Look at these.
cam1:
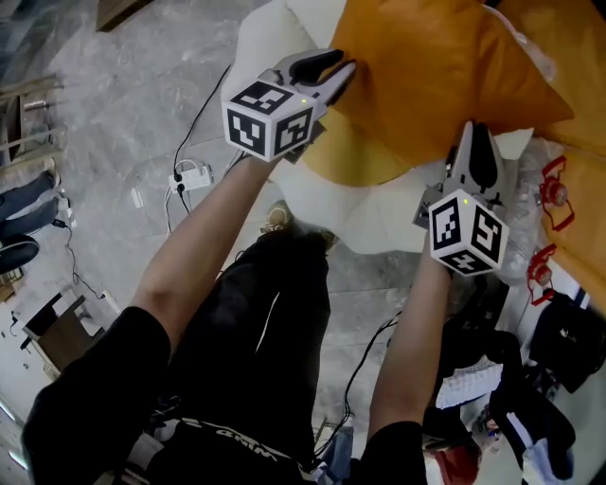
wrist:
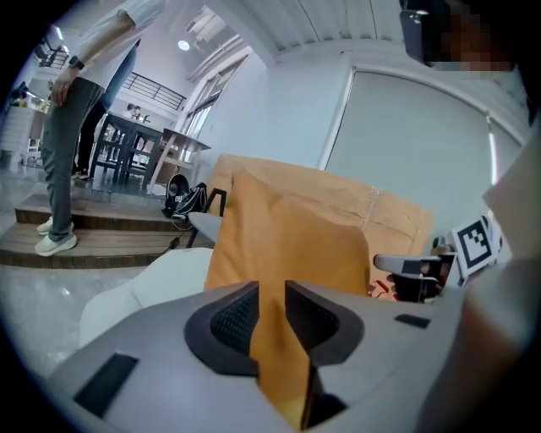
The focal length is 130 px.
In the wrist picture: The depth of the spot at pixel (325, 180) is 81.3 centimetres.
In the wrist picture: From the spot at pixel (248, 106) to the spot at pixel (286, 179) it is 135.1 centimetres.
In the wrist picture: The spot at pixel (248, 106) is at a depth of 140.0 centimetres.
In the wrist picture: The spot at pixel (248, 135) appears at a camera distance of 131.3 centimetres.
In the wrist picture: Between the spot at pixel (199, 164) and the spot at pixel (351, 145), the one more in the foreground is the spot at pixel (351, 145).
